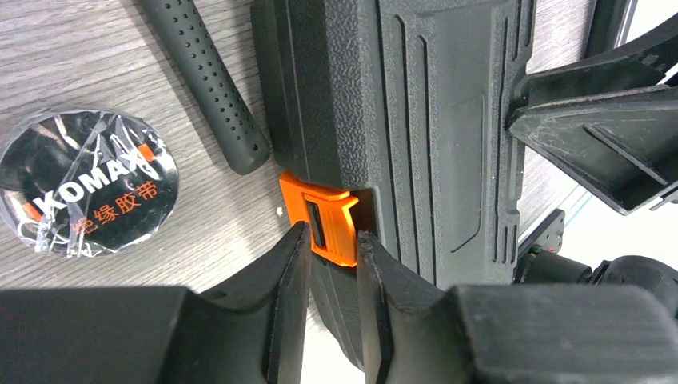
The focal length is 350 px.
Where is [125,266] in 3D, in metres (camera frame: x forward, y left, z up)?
(0.149, 0.093, -0.032)

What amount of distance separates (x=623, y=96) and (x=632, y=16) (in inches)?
11.08

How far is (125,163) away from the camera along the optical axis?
0.400 feet

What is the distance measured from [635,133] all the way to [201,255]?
8.86 inches

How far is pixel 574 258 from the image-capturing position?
0.56m

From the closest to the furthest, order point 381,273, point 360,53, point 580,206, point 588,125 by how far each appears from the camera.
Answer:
point 381,273
point 360,53
point 588,125
point 580,206

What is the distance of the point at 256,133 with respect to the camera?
0.15m

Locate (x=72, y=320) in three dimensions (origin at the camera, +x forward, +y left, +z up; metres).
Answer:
(0.032, 0.025, -0.012)

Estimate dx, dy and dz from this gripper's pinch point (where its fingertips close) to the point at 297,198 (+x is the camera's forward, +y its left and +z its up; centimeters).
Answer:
(0.9, 1.6, 1.6)

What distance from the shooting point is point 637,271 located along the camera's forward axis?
1.084 feet

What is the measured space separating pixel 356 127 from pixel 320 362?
18.7 cm

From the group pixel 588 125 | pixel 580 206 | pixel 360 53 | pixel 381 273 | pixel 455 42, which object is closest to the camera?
pixel 381 273

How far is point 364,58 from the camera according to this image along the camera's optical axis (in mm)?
118

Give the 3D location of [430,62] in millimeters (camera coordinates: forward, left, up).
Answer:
(135, -36, 51)

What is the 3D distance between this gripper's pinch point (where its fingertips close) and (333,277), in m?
0.03

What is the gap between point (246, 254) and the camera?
0.18 m

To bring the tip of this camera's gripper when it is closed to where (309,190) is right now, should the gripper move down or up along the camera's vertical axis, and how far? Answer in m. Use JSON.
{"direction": "up", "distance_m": 0.020}

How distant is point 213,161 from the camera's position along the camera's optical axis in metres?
0.16

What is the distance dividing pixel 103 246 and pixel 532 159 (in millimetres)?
394

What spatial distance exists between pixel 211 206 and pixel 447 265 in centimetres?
12.5

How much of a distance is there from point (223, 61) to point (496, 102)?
0.13 meters

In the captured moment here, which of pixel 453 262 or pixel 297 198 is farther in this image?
pixel 453 262

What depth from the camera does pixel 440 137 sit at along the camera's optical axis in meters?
0.15

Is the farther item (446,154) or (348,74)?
(446,154)

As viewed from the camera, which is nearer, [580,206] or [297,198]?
[297,198]

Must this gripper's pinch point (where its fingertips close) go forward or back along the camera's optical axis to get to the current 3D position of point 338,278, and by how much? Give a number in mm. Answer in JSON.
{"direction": "forward", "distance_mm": 21}

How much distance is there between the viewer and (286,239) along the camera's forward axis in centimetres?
12.1
